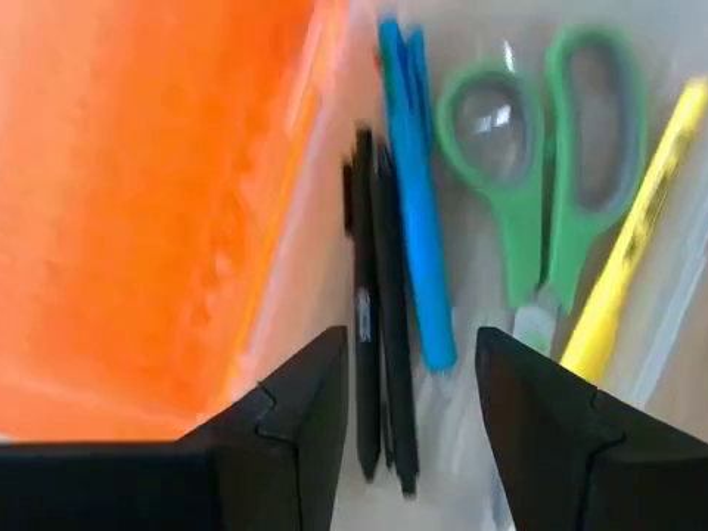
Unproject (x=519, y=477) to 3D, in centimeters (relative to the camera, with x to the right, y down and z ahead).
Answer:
(2.8, 3.6, 8.0)

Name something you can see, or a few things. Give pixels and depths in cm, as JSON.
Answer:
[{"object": "yellow marker", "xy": [633, 221], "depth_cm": 17.1}, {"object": "blue pen", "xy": [415, 221], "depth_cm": 18.1}]

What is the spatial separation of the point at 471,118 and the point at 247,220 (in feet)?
0.327

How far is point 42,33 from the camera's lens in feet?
0.680

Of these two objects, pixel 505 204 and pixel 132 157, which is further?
pixel 132 157

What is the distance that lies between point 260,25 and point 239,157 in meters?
0.053

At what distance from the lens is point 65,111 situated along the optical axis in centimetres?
21.0

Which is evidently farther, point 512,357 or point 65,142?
point 65,142

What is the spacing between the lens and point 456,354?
7.50 inches

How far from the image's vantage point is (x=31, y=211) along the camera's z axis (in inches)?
8.55

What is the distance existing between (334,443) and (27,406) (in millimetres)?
178

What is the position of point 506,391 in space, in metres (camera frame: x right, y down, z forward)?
(0.027, 0.023, 0.084)

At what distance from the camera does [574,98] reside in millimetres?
175

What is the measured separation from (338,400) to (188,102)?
0.162 meters

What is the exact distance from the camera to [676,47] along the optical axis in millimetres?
172

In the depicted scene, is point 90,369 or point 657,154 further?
point 90,369

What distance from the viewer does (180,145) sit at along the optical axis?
20.4cm

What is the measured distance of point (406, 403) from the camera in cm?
19.3
